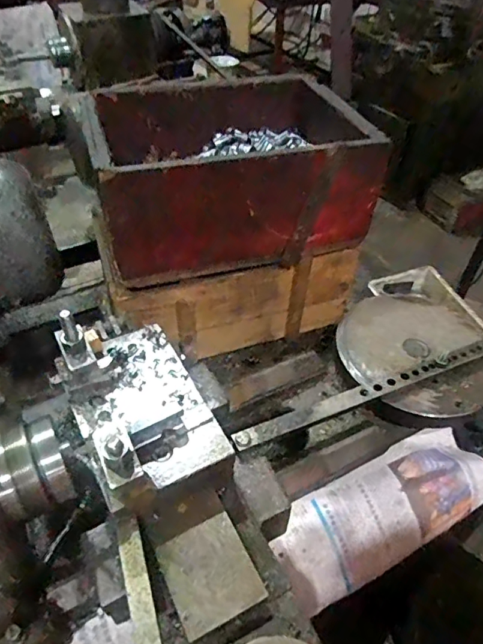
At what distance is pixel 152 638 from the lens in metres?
0.332

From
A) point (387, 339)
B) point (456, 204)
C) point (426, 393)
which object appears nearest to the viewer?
point (426, 393)

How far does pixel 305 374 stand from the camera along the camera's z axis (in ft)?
1.909

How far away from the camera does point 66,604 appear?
39.6cm

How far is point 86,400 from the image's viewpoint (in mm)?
445

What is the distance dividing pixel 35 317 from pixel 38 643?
1.834ft

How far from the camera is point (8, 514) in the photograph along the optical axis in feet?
1.115

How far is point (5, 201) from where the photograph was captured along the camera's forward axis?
56.3cm

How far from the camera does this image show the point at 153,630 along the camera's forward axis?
33.6cm

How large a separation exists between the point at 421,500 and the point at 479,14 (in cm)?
226.6

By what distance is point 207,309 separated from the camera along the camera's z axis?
663 mm

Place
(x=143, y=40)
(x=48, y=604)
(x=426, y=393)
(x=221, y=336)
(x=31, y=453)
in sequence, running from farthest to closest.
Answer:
(x=143, y=40) → (x=221, y=336) → (x=426, y=393) → (x=48, y=604) → (x=31, y=453)

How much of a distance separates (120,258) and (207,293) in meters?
0.134

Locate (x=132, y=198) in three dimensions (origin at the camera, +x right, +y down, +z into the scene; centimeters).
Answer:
(-12.1, -13.6, 52.7)

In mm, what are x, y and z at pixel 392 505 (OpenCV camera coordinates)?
(175, 212, 550)

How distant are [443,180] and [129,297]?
220.3cm

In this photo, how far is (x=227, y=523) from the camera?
0.405 m

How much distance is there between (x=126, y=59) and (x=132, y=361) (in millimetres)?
955

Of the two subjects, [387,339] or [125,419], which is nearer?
[125,419]

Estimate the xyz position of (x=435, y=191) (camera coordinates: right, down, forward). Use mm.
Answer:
(948, -639, 2350)

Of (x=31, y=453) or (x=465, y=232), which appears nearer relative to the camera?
(x=31, y=453)

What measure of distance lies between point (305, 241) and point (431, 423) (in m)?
0.277

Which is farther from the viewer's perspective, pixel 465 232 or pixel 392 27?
pixel 465 232
